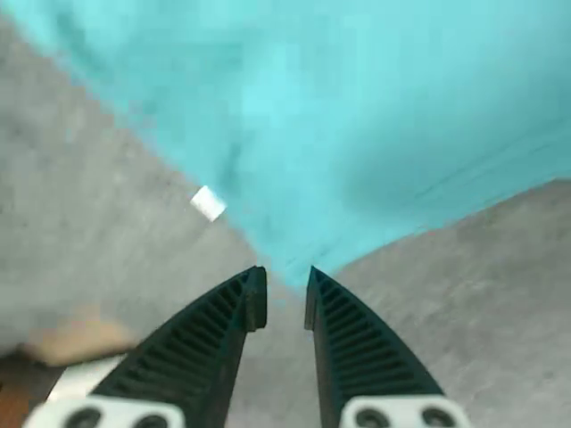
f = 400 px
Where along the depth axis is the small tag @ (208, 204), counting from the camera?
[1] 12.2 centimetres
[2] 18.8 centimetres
2
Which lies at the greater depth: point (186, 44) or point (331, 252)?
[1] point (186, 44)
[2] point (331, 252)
2
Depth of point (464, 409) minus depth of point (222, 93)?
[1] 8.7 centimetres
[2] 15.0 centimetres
1
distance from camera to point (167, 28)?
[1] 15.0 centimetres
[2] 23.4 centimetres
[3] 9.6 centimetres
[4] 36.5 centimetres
1
